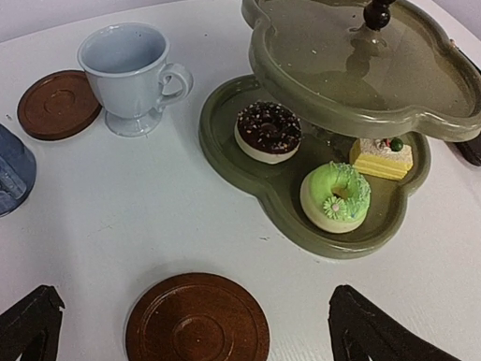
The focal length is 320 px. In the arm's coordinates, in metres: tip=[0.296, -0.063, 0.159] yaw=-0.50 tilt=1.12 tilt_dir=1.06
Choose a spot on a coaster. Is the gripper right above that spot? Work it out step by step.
Coaster: pixel (196, 323)
Spot straight below the gripper: (188, 338)
Error right in the picture ≈ 0.007 m
Error up in the picture ≈ 0.013 m
Picture right, in the arm's axes = (cos(yaw), sin(yaw)) = (cos(-0.50), sin(-0.50)) = (0.878, -0.479)
Picture up, in the arm's axes = (-sin(yaw), cos(yaw)) = (0.479, 0.878)
Move = error right · picture right + error up · picture up = 0.007 · (0.878, -0.479) + 0.013 · (0.479, 0.878) = (0.012, 0.008) m
Goal = tip + move = (0.296, -0.063) + (0.012, 0.008) = (0.308, -0.055) m
Length of the move = √(0.012² + 0.008²) = 0.014 m
Lined up (within 0.02 m)? 0.014 < 0.02, so yes
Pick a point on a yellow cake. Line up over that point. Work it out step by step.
Yellow cake: pixel (372, 158)
Spot straight below the gripper: (188, 338)
Error right in the picture ≈ 0.187 m
Error up in the picture ≈ 0.157 m
Picture right, in the arm's axes = (cos(yaw), sin(yaw)) = (cos(-0.50), sin(-0.50)) = (0.878, -0.479)
Picture up, in the arm's axes = (-sin(yaw), cos(yaw)) = (0.479, 0.878)
Move = error right · picture right + error up · picture up = 0.187 · (0.878, -0.479) + 0.157 · (0.479, 0.878) = (0.239, 0.048) m
Goal = tip + move = (0.296, -0.063) + (0.239, 0.048) = (0.535, -0.015) m
Length of the move = √(0.239² + 0.048²) = 0.244 m
Lined up before the move (within 0.02 m)? 0.244 ≥ 0.02, so no
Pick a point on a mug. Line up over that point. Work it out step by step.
Mug: pixel (122, 58)
Spot straight below the gripper: (188, 338)
Error right in the picture ≈ -0.076 m
Error up in the picture ≈ 0.255 m
Picture right, in the arm's axes = (cos(yaw), sin(yaw)) = (cos(-0.50), sin(-0.50)) = (0.878, -0.479)
Picture up, in the arm's axes = (-sin(yaw), cos(yaw)) = (0.479, 0.878)
Move = error right · picture right + error up · picture up = -0.076 · (0.878, -0.479) + 0.255 · (0.479, 0.878) = (0.055, 0.260) m
Goal = tip + move = (0.296, -0.063) + (0.055, 0.260) = (0.351, 0.197) m
Length of the move = √(0.055² + 0.260²) = 0.266 m
Lined up before the move (within 0.02 m)? 0.266 ≥ 0.02, so no
